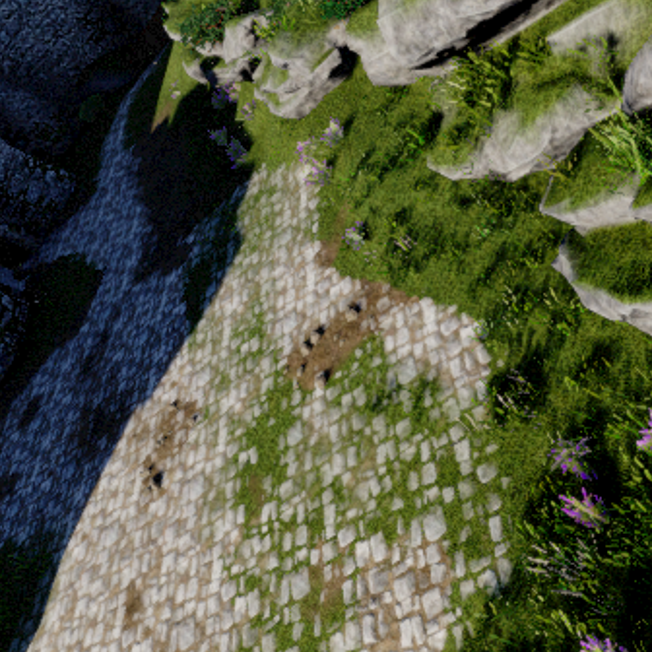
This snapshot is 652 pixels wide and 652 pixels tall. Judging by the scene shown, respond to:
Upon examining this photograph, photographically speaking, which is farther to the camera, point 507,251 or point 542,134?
point 507,251

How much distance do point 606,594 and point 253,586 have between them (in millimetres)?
6448

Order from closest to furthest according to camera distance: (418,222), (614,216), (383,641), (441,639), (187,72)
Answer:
(614,216) → (441,639) → (383,641) → (418,222) → (187,72)

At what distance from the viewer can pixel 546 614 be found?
7921 mm

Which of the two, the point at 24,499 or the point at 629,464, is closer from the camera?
the point at 629,464

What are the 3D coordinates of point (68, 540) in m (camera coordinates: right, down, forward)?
(-5.95, 5.07, 16.90)

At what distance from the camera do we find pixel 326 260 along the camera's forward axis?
14454mm

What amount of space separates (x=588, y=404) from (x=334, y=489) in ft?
15.9

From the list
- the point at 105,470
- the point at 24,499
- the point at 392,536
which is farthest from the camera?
the point at 24,499

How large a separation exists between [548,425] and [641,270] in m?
3.02

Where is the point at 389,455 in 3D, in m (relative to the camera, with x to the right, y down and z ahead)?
(1.17, 2.17, 10.82)

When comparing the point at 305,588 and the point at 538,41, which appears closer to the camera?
the point at 538,41

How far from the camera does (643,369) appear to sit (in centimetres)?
816

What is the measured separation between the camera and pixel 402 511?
10.2 m

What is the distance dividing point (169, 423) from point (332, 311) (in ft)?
16.9

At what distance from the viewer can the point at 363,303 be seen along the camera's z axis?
1293 cm

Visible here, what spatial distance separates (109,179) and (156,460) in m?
16.9

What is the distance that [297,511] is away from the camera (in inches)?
464

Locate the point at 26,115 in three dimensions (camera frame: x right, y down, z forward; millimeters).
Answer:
(-14986, -11013, 34413)

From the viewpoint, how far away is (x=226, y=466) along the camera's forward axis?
13763mm

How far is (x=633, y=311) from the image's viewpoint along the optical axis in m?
6.79

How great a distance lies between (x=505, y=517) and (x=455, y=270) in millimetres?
4643

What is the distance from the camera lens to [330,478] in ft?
37.9
